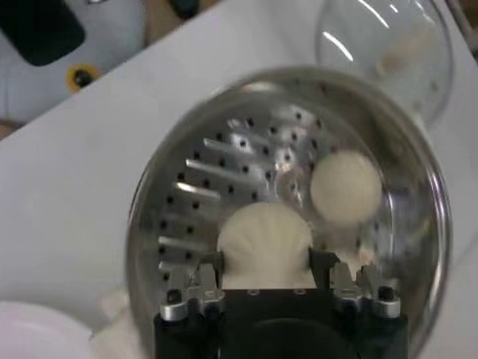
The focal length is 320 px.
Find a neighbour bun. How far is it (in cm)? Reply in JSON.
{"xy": [345, 188], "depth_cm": 32.3}
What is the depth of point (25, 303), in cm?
36.1
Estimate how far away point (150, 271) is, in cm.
28.1
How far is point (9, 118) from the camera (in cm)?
83.9
